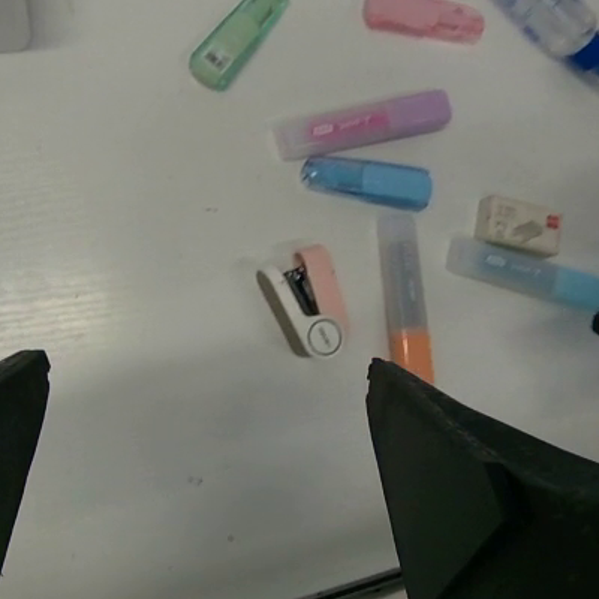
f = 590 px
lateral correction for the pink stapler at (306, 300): Right 2.0 inches
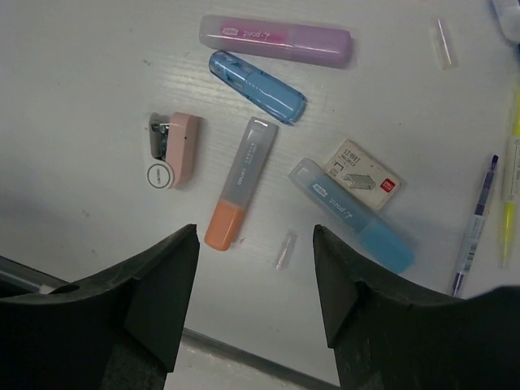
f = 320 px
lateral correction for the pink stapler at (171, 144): Left 2.9 inches
